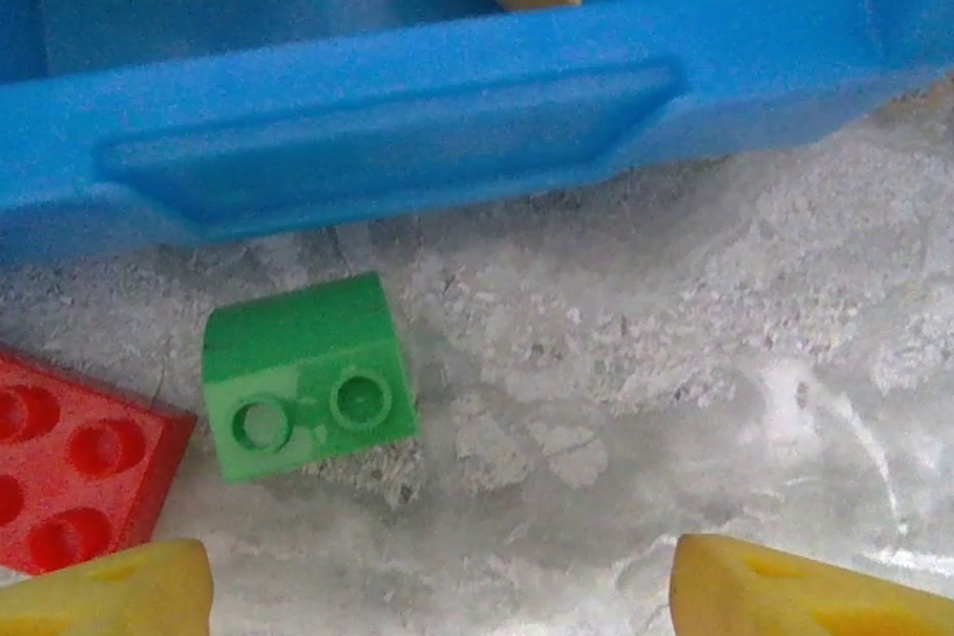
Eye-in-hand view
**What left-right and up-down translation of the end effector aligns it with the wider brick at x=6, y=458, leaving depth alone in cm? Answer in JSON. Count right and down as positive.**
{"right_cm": -7.3, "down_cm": -0.2}

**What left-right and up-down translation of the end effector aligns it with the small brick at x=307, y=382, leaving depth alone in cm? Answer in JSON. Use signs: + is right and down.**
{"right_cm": -2.1, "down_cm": -1.7}

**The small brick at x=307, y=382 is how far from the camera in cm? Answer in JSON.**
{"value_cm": 10.6}

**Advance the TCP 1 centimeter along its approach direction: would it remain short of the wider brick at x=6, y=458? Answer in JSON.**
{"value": true}

